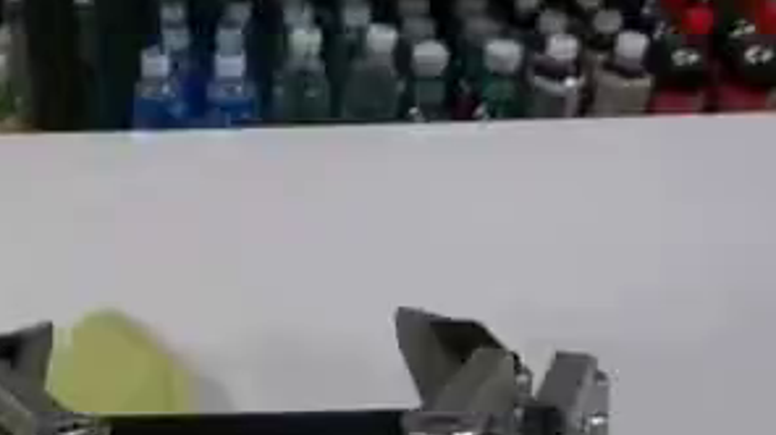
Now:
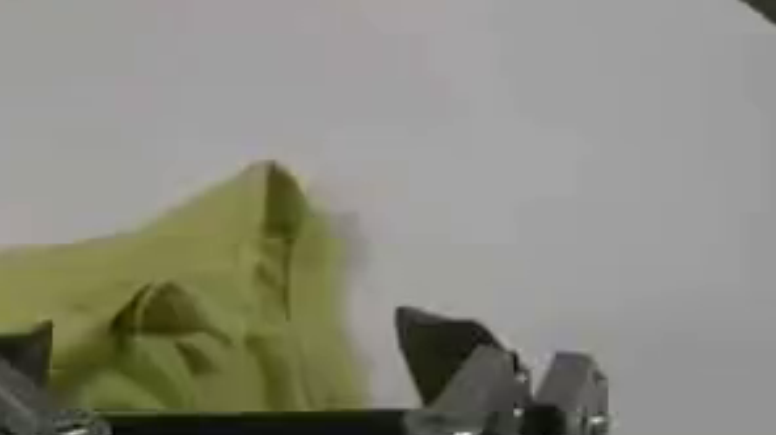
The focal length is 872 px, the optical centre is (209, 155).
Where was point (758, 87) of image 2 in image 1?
out of view
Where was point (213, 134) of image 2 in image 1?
out of view
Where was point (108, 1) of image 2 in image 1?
[129, 234]
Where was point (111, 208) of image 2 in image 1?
out of view
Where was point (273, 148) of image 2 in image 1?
out of view
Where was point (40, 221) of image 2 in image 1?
out of view
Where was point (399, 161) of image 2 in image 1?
out of view
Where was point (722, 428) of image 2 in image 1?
out of view
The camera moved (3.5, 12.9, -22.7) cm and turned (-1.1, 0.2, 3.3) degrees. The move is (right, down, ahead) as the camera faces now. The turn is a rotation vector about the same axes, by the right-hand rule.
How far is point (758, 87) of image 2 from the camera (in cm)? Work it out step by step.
Match in image 1: out of view, so can't triangulate
Depth ~ 43.3 cm
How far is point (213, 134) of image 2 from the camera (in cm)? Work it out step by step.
Match in image 1: out of view, so can't triangulate
Depth ~ 43.2 cm
